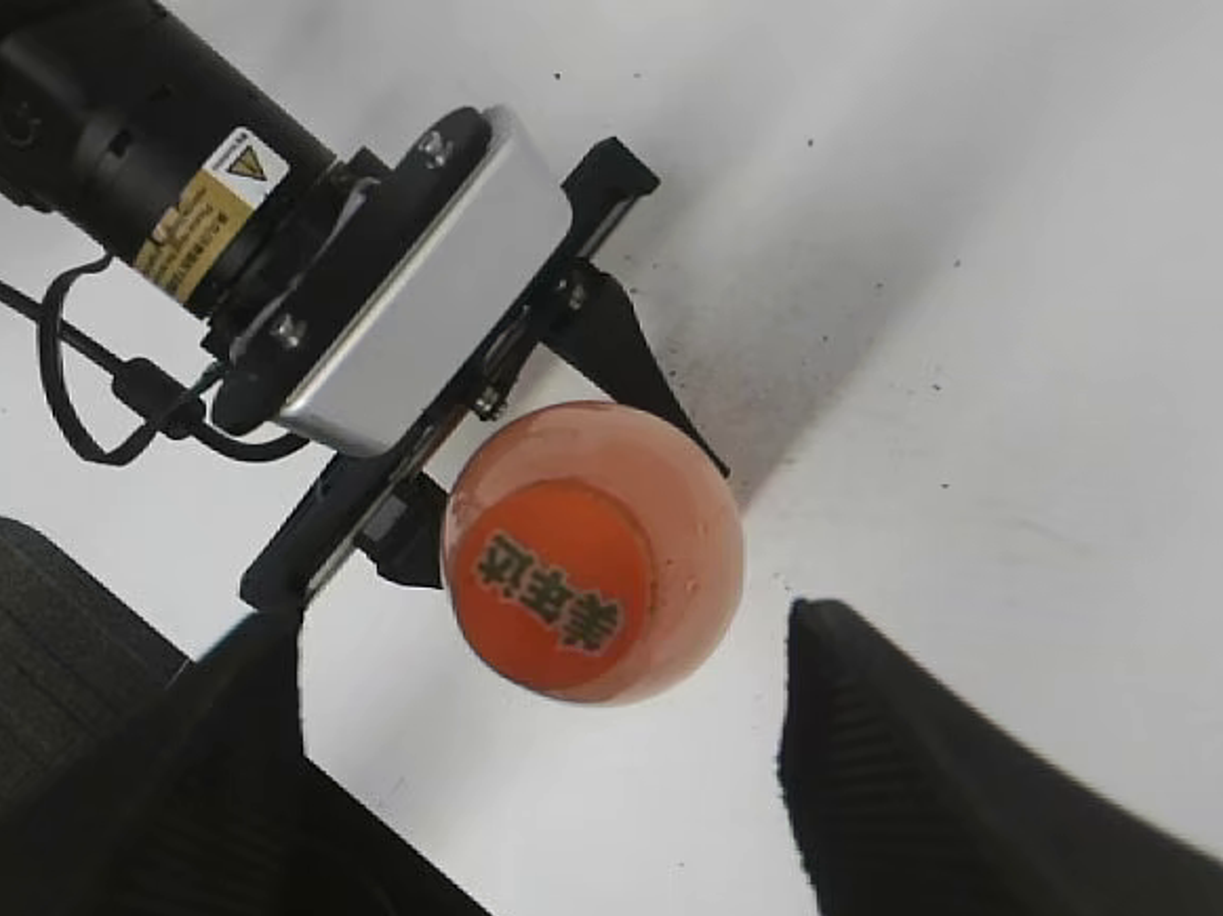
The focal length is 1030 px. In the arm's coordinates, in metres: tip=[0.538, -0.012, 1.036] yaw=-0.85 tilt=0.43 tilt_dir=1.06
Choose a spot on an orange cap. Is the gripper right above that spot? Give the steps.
Orange cap: at (552, 569)
Spot straight below the gripper: (566, 647)
Offset right in the image ≈ -0.001 m
Offset up in the image ≈ 0.011 m
Image right, in the arm's axes = (cos(yaw), sin(yaw)) = (cos(-0.85), sin(-0.85)) = (0.660, -0.751)
Image up, in the arm's axes = (-sin(yaw), cos(yaw)) = (0.751, 0.660)
Move = offset right * image right + offset up * image up = -0.001 * (0.660, -0.751) + 0.011 * (0.751, 0.660) = (0.008, 0.008) m
Goal = tip + move = (0.538, -0.012) + (0.008, 0.008) = (0.546, -0.004) m
Distance to move = sqrt(0.008^2 + 0.008^2) = 0.011 m
Lined up (within 0.02 m)? 0.011 < 0.02, so yes
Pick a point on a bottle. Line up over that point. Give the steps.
Bottle: at (594, 559)
Spot straight below the gripper: (566, 647)
Offset right in the image ≈ 0.004 m
Offset up in the image ≈ 0.012 m
Image right, in the arm's axes = (cos(yaw), sin(yaw)) = (cos(-0.85), sin(-0.85)) = (0.660, -0.751)
Image up, in the arm's axes = (-sin(yaw), cos(yaw)) = (0.751, 0.660)
Move = offset right * image right + offset up * image up = 0.004 * (0.660, -0.751) + 0.012 * (0.751, 0.660) = (0.012, 0.005) m
Goal = tip + move = (0.538, -0.012) + (0.012, 0.005) = (0.550, -0.007) m
Distance to move = sqrt(0.012^2 + 0.005^2) = 0.013 m
Lined up already (within 0.02 m)? 0.013 < 0.02, so yes
